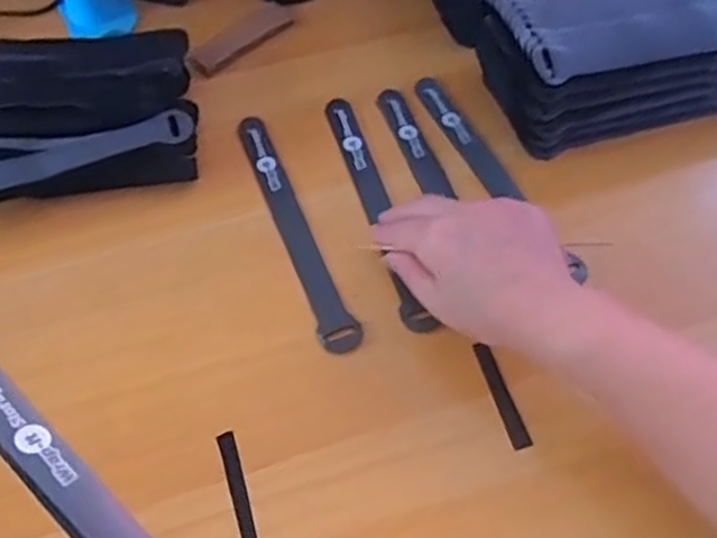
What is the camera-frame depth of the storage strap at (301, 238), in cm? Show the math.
Edges: (240, 123), (349, 351)
Physical size across the view ≈ 16.6 cm
Apparent size = √((349 - 240)² + (351 - 123)²) = 253 px
Focal length ≈ 740 px
Distance from the camera = focal length · physical size / apparent size = 740 · 16.6 / 253 = 48.6 cm
